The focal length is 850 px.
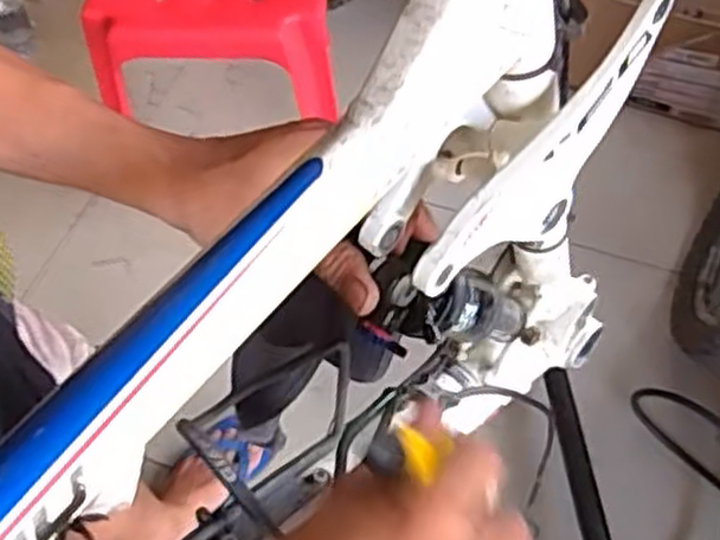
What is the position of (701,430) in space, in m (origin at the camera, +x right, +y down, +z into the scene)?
(0.506, 0.227, 1.299)

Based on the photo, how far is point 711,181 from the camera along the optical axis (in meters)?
1.598

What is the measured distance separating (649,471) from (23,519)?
1185 millimetres

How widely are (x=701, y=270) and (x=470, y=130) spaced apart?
44.65 inches

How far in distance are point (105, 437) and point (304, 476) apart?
21.2 centimetres

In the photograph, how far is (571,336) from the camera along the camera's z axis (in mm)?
622

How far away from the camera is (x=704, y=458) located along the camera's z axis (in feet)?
4.277

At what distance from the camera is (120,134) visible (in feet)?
1.365

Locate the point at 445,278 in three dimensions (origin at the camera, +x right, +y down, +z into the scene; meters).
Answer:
(0.041, 0.002, 0.406)

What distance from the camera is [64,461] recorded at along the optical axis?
0.955ft

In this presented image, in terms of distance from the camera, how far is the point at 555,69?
0.377 meters

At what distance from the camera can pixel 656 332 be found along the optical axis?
143.9 centimetres

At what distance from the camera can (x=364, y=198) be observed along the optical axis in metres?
0.328

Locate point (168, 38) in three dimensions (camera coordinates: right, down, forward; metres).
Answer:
(-0.294, -0.360, 1.283)

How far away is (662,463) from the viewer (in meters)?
1.326

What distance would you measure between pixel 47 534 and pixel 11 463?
0.026m
